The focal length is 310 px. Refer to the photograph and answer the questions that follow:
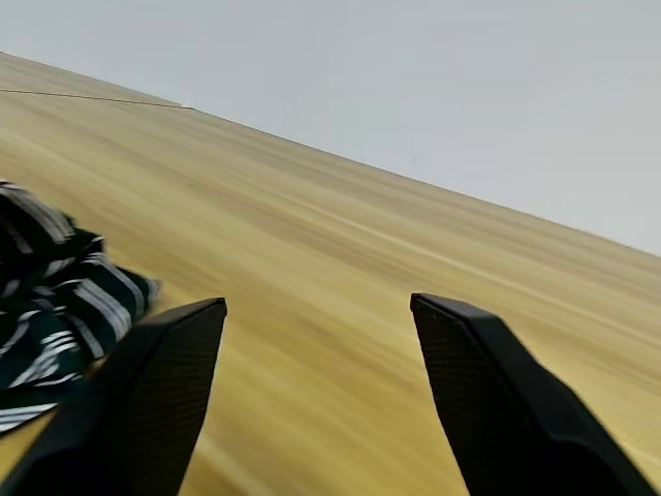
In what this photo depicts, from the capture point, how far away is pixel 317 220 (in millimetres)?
404

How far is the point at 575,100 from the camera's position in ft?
1.50

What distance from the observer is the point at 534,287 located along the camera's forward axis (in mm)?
360

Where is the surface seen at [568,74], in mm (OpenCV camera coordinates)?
(344, -275, 449)

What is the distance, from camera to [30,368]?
159mm

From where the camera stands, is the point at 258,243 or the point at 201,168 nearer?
the point at 258,243

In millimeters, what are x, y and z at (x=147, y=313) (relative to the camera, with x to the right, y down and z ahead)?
(-123, 33, 212)

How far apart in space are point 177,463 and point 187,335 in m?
0.03

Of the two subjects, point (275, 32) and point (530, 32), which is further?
point (275, 32)

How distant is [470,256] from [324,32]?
1.685 feet

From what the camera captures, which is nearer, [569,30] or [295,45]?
[569,30]

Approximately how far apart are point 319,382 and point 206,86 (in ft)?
2.66

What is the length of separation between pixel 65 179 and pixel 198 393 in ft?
1.37

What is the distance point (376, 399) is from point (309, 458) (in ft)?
0.18

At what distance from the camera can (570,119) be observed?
0.47 m

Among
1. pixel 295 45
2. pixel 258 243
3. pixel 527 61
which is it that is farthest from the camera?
pixel 295 45

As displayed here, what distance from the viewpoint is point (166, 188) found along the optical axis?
40.0 centimetres

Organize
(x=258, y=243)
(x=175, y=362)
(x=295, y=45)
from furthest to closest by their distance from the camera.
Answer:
(x=295, y=45) → (x=258, y=243) → (x=175, y=362)

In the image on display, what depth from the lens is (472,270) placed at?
0.37 meters

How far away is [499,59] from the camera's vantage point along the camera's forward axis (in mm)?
483

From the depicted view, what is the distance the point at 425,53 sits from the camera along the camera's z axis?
0.53m

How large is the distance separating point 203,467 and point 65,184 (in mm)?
373

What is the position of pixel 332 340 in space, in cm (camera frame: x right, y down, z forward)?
(0.1, 5.6, 23.3)
